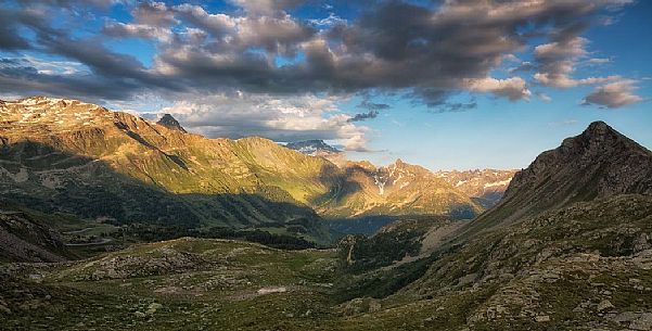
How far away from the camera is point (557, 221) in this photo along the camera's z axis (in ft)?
238

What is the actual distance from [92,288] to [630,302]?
6734 cm

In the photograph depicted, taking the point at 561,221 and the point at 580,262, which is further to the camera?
the point at 561,221

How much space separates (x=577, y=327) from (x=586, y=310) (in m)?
2.89

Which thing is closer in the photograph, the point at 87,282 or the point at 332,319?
the point at 332,319

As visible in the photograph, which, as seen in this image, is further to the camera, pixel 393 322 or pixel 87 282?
pixel 87 282

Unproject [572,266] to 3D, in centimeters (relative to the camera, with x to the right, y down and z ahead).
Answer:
(1829, 749, 3334)

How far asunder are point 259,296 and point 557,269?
141 feet

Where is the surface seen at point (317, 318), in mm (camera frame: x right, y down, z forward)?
(-837, 14743, 43281)

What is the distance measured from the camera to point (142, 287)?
238ft

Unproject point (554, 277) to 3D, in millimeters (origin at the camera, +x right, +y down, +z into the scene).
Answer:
(16217, 7916, 31812)

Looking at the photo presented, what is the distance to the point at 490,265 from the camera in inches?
2581

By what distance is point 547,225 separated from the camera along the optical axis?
73500 mm

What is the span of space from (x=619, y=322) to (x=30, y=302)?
44336 mm

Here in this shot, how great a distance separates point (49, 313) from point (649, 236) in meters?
61.5

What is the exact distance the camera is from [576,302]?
2889cm

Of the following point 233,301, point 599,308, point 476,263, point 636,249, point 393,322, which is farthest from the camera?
point 476,263

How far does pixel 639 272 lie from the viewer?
32312 mm

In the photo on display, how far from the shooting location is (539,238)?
66.3m

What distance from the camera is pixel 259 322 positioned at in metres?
41.4

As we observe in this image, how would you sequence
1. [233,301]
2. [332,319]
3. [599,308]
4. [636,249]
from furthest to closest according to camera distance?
[233,301] → [636,249] → [332,319] → [599,308]

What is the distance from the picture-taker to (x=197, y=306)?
5550cm

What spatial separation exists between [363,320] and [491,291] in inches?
400
